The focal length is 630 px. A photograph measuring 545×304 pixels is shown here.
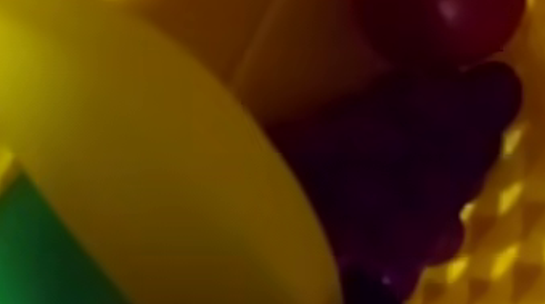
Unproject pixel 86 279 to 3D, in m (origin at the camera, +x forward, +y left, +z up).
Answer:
(0.156, 0.049, -0.033)

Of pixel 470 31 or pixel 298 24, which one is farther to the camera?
pixel 298 24

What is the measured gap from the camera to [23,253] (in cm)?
15.4

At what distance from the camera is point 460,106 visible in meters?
0.151

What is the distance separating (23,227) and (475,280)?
0.129 meters

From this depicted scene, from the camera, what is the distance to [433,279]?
0.624 feet

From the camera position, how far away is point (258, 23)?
0.597ft

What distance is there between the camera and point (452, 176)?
15.5 cm

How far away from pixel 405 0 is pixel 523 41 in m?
0.040

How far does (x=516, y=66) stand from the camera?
16.9 centimetres

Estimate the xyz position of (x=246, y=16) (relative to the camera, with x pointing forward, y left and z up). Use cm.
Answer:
(18.1, 0.8, 4.0)

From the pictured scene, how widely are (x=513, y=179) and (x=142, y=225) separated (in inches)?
4.84

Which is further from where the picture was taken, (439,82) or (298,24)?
(298,24)

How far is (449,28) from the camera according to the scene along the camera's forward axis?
0.150m

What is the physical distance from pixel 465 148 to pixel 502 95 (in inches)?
0.65

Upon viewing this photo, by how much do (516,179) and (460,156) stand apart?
0.029 meters

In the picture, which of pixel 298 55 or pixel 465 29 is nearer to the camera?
pixel 465 29

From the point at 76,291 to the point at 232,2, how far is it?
0.302 feet

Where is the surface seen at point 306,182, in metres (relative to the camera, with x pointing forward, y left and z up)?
(0.165, -0.009, -0.008)

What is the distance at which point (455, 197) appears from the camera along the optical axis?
0.157m

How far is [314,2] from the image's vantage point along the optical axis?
18.0 centimetres
